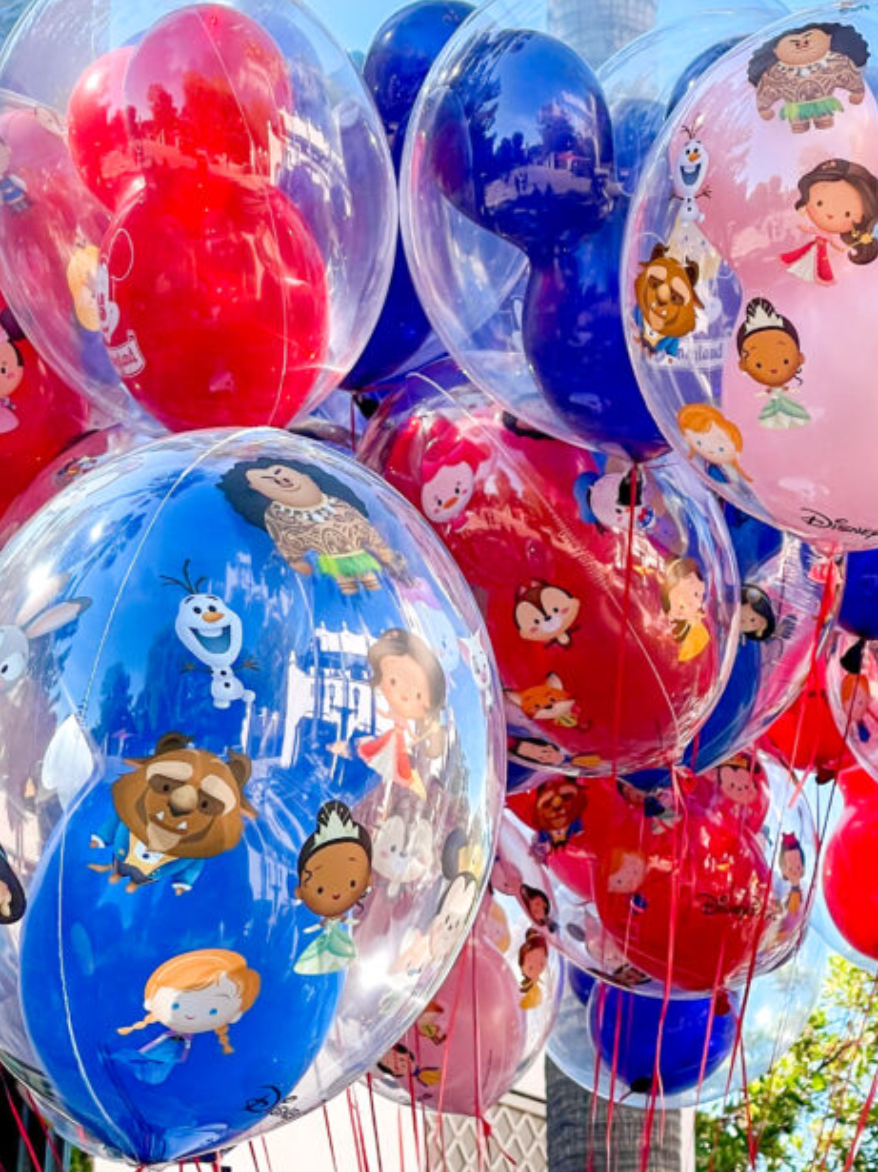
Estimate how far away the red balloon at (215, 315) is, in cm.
285.7
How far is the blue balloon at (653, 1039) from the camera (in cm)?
445.7
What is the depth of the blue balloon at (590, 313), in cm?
311.5
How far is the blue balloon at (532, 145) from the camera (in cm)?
309.6
